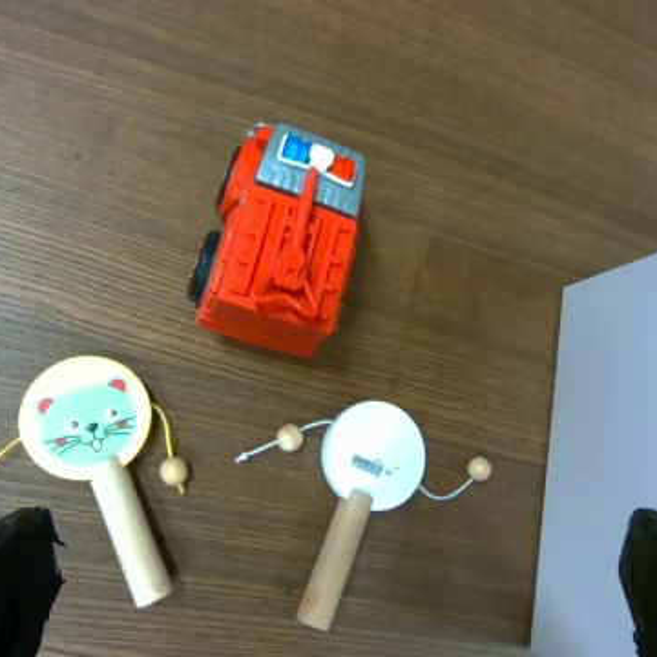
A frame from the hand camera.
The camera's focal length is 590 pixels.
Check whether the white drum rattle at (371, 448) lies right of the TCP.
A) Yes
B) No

A

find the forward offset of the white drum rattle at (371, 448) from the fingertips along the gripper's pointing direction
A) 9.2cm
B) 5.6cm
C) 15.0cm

C

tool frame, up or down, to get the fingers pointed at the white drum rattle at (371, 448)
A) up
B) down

B

